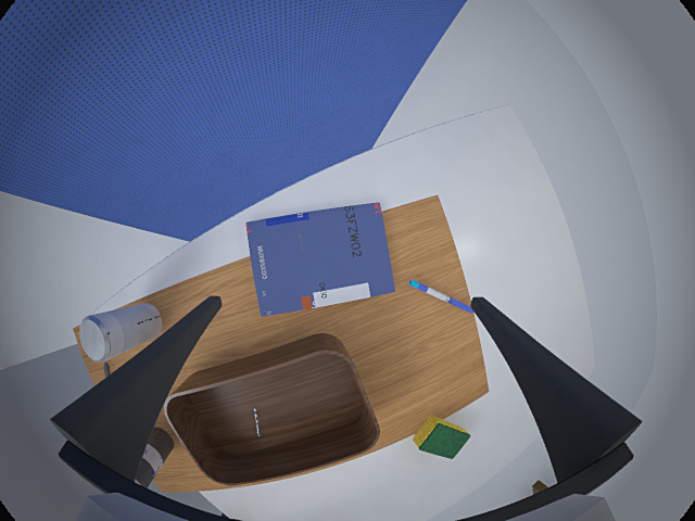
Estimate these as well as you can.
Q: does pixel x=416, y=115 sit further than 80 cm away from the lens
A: yes
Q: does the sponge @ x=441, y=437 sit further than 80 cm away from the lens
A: no
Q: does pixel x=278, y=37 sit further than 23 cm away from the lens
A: yes
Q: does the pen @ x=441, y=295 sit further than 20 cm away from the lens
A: yes
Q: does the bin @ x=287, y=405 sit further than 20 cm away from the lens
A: yes
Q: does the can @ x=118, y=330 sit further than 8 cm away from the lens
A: yes
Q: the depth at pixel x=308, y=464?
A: about 27.3 cm
